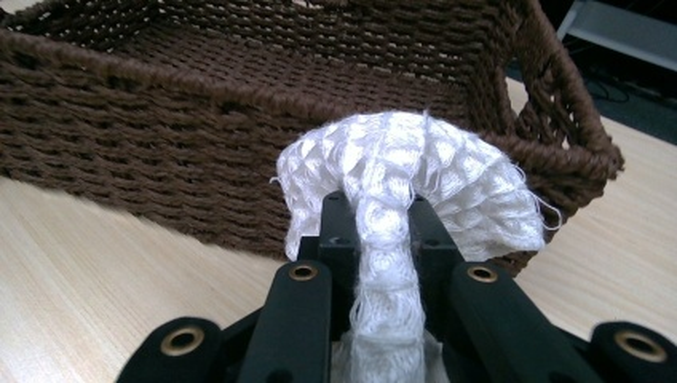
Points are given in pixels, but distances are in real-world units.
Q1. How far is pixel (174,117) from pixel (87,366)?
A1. 13.7cm

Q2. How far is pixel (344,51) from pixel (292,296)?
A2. 36.4cm

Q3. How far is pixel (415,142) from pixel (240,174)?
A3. 10.9cm

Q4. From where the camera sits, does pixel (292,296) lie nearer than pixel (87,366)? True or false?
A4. true

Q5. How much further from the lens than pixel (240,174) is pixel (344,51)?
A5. 20.7cm

